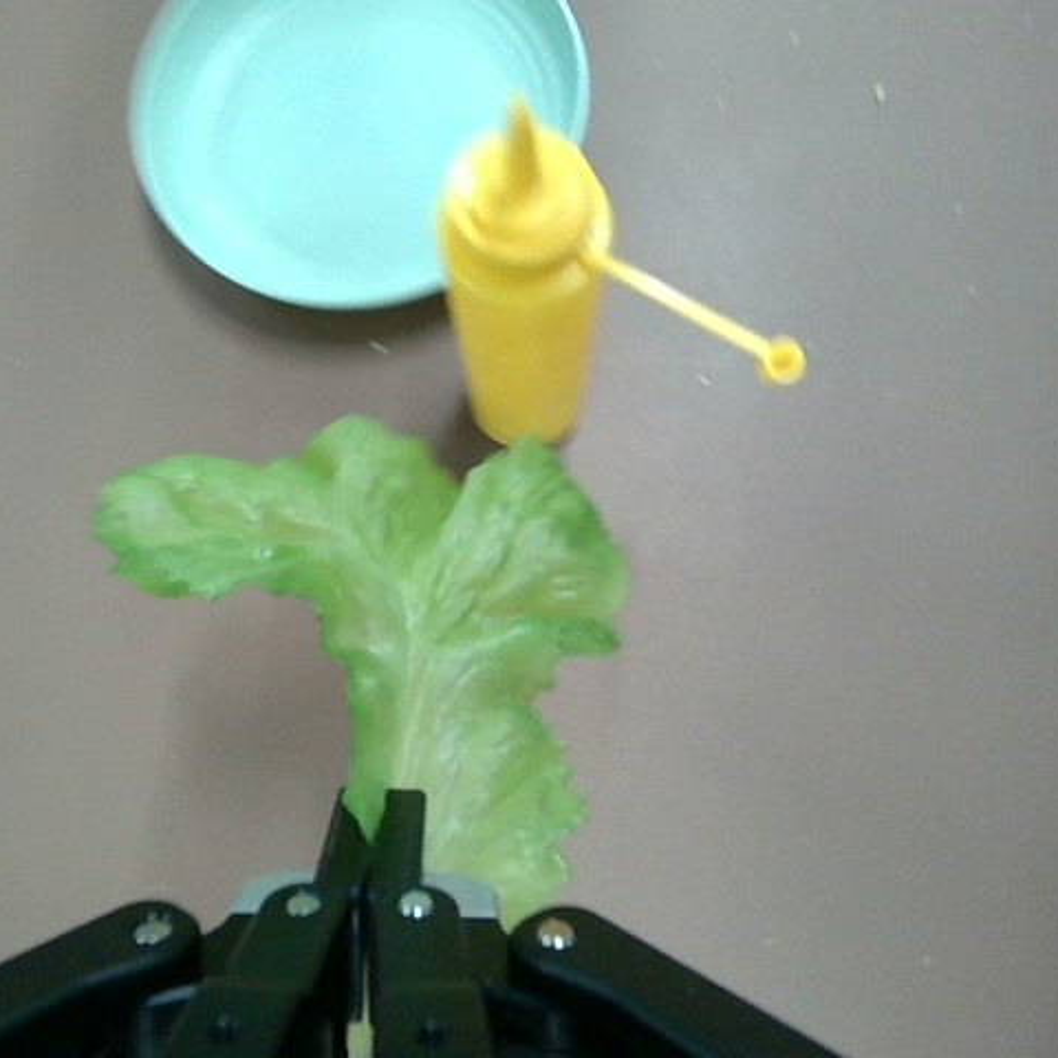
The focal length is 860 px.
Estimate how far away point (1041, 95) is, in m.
0.367
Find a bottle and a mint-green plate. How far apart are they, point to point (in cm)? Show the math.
Bottle: pixel (527, 210), depth ~ 21.1 cm
Mint-green plate: pixel (300, 126), depth ~ 39.0 cm
Difference across the image ~ 13.7 cm
Depth difference = 39.0 - 21.1 = 17.9 cm
Straight-line distance = sqrt(difference across the image**2 + depth difference**2) = sqrt(13.7**2 + 17.9**2) = 22.5 cm
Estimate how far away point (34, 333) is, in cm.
38.9
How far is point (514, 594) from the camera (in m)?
0.207
